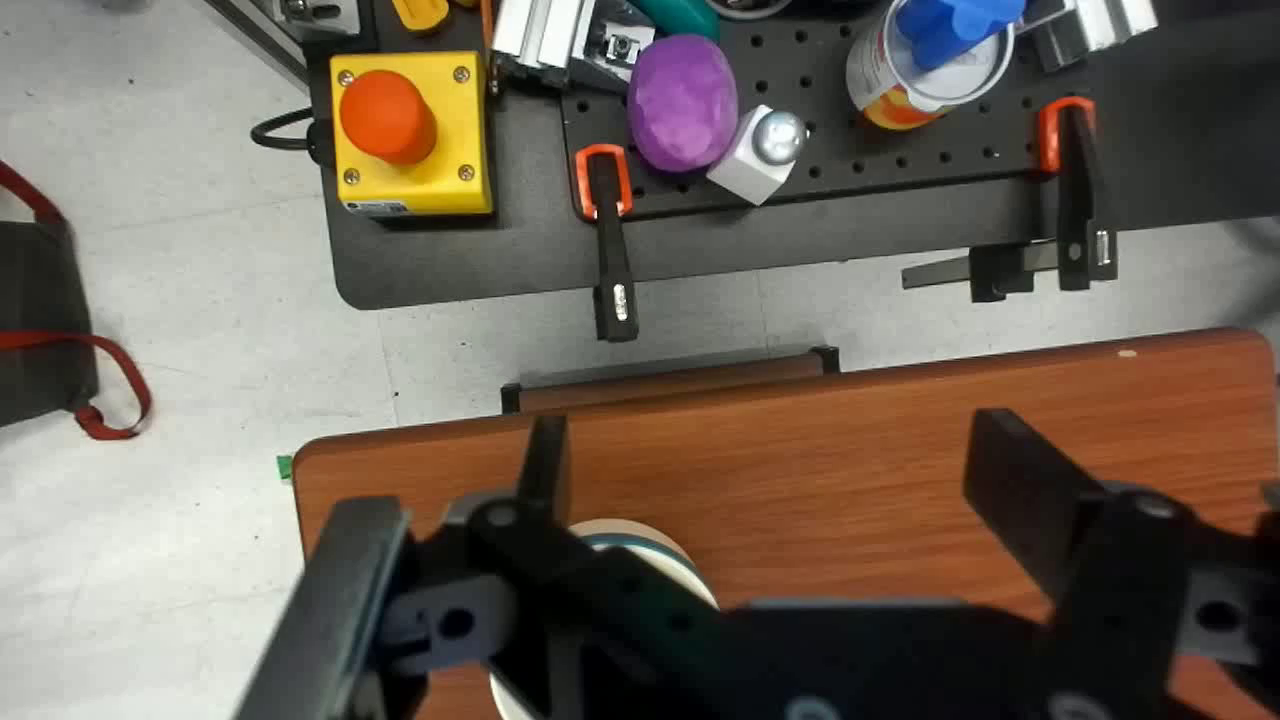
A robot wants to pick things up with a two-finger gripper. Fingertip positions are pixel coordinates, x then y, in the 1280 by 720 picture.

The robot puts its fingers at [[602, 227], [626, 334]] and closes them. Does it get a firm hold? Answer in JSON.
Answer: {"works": false, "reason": "too_narrow"}

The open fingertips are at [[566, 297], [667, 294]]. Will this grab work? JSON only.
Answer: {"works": true}

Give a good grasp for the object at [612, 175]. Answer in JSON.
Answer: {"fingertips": [[579, 249], [645, 248]]}

